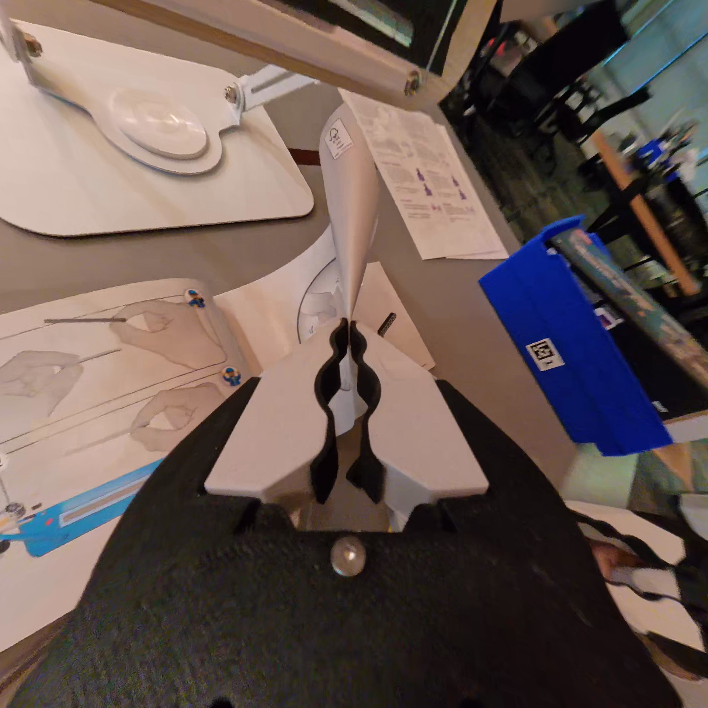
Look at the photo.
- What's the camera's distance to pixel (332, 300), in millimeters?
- It's 171 mm away.
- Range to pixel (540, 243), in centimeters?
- Roughly 34.7 cm.
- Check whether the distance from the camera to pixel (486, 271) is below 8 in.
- no
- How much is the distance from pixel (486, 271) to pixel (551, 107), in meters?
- 5.021 m or so.
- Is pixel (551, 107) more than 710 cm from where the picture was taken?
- no
